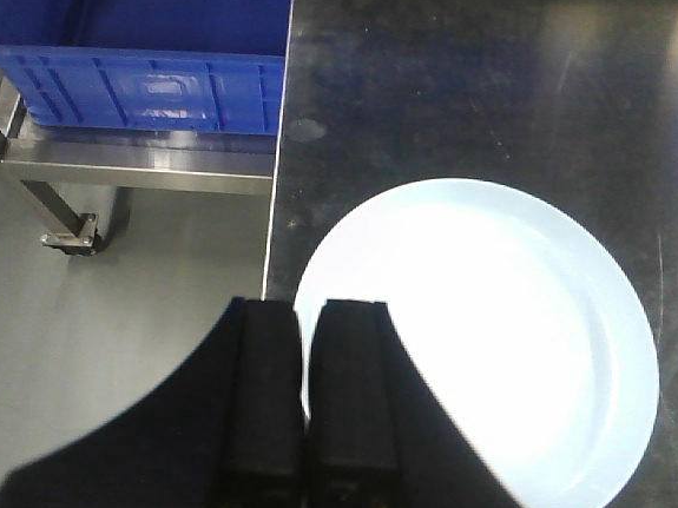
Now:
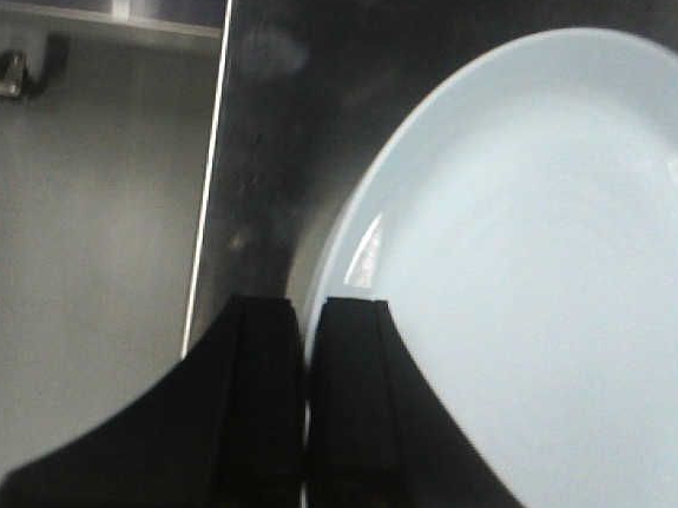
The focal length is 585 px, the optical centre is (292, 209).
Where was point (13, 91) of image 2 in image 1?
[87, 244]
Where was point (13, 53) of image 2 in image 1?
[88, 214]
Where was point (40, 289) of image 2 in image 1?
[95, 420]
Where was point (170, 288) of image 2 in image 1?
hidden
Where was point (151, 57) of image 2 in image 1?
[198, 214]
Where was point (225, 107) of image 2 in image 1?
[282, 156]
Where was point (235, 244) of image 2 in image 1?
[290, 225]
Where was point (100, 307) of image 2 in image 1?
hidden
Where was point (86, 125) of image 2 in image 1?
[143, 272]
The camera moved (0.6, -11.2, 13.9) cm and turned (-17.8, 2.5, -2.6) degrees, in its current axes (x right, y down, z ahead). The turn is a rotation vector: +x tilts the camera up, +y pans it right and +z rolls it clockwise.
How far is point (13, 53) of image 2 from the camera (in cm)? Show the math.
Match in image 1: (88, 214)
Lens distortion: small
With the camera's turn undone = (88, 214) rotated by (17.8, -2.5, 2.6) degrees = (52, 14)
Disparity in x = 52 - 13 = 39 px
Pixels from centre = 52 - 292 = -240 px
Depth = (focal length * move right - pixels from centre * move ahead) / disparity = (585 * 0.6 - (-240) * 13.9) / 39 = (351 - (-3336)) / 39 = 3687 / 39 = 94.5 cm
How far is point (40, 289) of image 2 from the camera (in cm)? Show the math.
Match in image 1: (95, 420)
Lens distortion: small
With the camera's turn undone = (95, 420) rotated by (17.8, -2.5, 2.6) degrees = (73, 222)
Disparity in y = 222 - 289 = -67 px
Pixels from centre = 222 - 209 = 13 px
Depth = (focal length * move down - pixels from centre * move ahead) / disparity = (585 * (-11.2) - 13 * 13.9) / (-67) = (-6552 - 180.7) / (-67) = -6732.7 / (-67) = 100.5 cm
